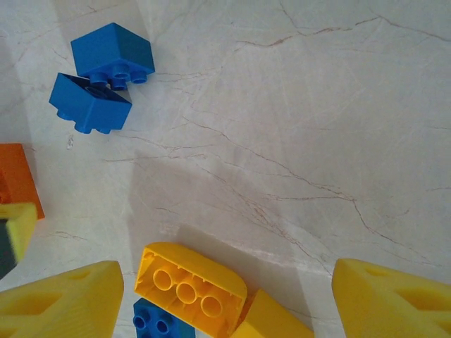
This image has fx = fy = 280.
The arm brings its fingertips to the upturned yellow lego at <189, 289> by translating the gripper 2 centimeters left, 6 centimeters down and 4 centimeters forward.
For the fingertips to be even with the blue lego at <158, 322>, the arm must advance 4 centimeters.
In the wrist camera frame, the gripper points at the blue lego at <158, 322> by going down.
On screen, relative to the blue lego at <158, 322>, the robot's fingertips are higher.
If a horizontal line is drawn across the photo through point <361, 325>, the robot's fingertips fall above it.
